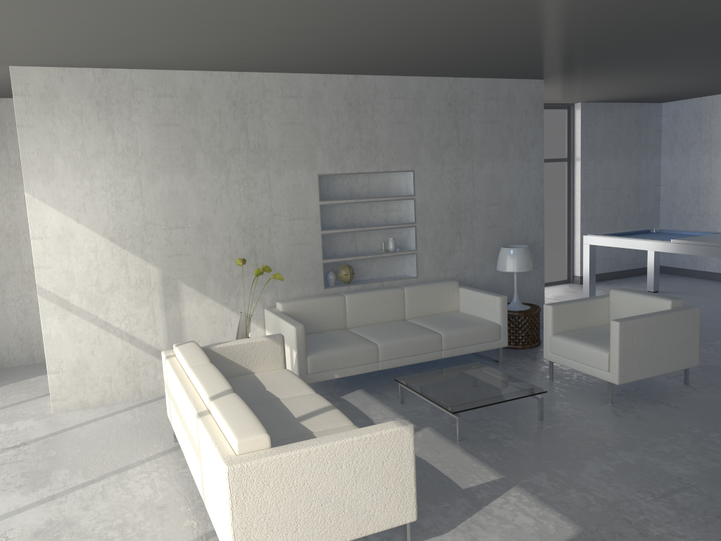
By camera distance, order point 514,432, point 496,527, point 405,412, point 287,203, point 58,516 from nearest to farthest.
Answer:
point 496,527 < point 58,516 < point 514,432 < point 405,412 < point 287,203

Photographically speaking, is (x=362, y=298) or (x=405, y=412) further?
(x=362, y=298)

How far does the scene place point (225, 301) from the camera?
5091mm

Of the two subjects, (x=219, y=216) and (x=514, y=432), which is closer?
(x=514, y=432)

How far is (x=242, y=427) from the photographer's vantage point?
251cm

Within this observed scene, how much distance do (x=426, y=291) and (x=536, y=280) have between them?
1471 mm

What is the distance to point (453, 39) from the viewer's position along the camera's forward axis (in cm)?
413

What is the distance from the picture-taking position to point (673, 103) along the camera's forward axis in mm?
8918

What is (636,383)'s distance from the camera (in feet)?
15.4

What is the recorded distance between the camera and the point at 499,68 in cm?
537

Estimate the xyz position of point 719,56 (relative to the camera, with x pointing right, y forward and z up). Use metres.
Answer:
(3.03, 5.26, 1.81)

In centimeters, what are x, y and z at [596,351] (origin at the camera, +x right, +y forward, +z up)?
(164, 436, -56)

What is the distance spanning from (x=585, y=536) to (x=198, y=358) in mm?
2176

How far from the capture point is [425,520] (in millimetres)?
2973

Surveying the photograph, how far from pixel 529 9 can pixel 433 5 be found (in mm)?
581

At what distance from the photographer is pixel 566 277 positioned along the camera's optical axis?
8.94m

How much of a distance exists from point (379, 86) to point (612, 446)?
136 inches

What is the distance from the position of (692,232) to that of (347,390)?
16.0 ft

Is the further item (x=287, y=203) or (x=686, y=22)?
(x=287, y=203)

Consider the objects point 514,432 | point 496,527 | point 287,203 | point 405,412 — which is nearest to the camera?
point 496,527

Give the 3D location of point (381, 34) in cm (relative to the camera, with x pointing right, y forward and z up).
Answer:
(13, 387, 146)

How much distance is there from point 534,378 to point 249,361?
2256 mm

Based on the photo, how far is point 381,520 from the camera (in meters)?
2.61
